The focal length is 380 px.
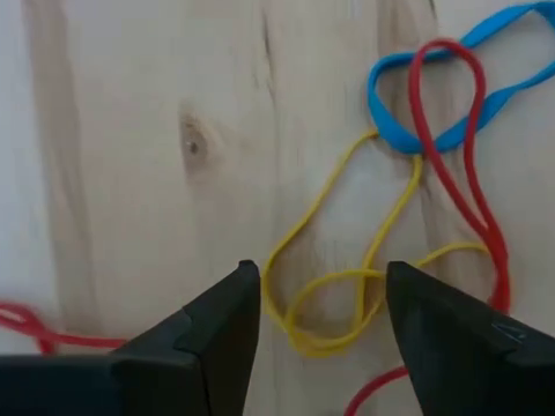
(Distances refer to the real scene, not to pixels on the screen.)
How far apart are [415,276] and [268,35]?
0.284 ft

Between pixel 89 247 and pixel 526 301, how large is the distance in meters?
0.137

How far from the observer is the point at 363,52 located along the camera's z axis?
0.393 ft

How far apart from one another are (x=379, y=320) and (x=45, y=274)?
10.4 cm

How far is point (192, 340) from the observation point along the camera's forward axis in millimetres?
63

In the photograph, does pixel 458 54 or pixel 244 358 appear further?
pixel 458 54

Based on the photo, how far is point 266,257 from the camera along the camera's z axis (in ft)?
0.380

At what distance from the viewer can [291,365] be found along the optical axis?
11.3 centimetres

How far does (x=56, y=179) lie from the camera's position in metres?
0.119

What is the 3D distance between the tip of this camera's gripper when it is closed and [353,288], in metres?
0.012

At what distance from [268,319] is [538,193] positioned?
0.094m

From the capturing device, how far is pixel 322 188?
117 millimetres

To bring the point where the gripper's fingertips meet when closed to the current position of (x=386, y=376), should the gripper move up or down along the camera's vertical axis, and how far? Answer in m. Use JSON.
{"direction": "down", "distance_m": 0.031}

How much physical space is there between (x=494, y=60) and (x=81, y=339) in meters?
0.156

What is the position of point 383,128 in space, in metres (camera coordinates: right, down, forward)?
(0.032, -0.024, 0.113)

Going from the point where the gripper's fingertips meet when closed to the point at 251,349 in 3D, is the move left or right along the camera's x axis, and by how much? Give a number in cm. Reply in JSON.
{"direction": "left", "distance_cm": 2.1}

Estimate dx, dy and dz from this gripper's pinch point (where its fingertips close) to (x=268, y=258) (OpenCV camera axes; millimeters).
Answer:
(-17, -5, 7)

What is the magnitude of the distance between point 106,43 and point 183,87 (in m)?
0.029

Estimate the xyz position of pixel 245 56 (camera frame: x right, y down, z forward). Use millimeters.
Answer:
(-10, -49, 120)

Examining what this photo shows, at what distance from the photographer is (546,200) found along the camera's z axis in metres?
0.115

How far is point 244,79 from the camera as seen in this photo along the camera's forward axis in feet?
0.394

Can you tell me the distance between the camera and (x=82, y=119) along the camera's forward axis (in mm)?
120

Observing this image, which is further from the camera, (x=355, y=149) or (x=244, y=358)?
(x=355, y=149)

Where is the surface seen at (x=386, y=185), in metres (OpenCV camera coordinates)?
(0.034, -0.007, 0.117)

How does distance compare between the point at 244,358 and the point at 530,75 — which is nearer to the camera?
the point at 244,358
